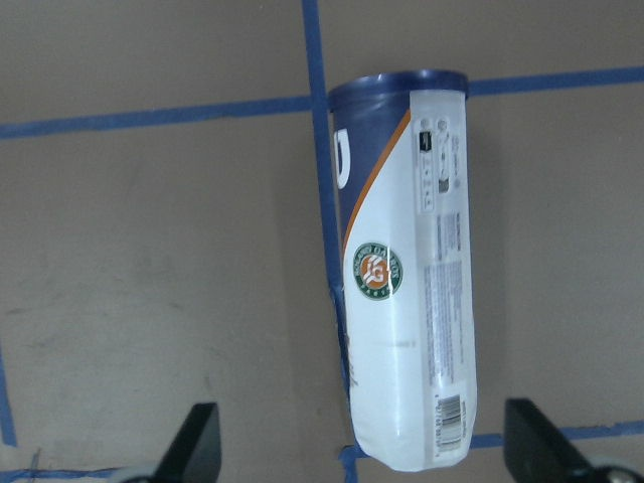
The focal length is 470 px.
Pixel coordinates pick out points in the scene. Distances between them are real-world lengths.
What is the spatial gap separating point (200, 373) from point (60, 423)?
0.105 m

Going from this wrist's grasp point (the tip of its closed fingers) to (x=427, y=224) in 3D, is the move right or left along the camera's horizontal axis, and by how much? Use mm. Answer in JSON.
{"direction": "right", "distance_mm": 39}

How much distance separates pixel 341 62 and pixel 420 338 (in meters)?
0.175

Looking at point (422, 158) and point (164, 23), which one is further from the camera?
point (164, 23)

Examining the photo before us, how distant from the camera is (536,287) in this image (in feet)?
1.020

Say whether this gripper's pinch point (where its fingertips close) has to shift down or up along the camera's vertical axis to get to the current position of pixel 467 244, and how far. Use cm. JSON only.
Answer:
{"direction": "up", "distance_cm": 5.7}

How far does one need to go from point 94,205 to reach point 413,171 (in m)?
0.209

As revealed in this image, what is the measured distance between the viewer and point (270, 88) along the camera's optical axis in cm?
29.6

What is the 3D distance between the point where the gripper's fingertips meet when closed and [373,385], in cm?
10.8

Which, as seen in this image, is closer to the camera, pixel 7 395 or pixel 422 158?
pixel 422 158

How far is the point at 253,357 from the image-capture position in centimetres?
31.8

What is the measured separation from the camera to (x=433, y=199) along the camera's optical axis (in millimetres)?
229

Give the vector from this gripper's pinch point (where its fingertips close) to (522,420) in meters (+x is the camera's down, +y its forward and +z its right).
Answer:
(-0.008, -0.029, 0.044)

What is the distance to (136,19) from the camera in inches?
11.47

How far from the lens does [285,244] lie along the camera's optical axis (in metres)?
0.309

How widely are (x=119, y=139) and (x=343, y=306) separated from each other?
0.182m

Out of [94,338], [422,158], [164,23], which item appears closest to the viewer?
[422,158]

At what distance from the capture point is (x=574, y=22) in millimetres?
290

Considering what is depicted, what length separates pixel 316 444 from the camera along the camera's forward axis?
1.067 feet

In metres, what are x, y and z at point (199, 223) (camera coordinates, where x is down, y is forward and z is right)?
(-0.013, 0.307, -0.081)

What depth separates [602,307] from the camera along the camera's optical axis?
12.29 inches

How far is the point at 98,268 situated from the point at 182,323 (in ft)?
0.219

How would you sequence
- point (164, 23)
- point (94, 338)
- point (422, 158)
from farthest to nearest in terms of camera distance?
point (94, 338) > point (164, 23) > point (422, 158)

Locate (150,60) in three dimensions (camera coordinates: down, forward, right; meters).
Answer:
(-0.115, 0.294, -0.109)

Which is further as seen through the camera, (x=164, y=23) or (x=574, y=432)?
(x=574, y=432)

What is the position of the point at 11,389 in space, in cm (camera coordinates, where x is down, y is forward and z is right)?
(10.1, 32.1, -21.5)

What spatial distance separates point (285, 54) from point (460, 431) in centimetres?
24.7
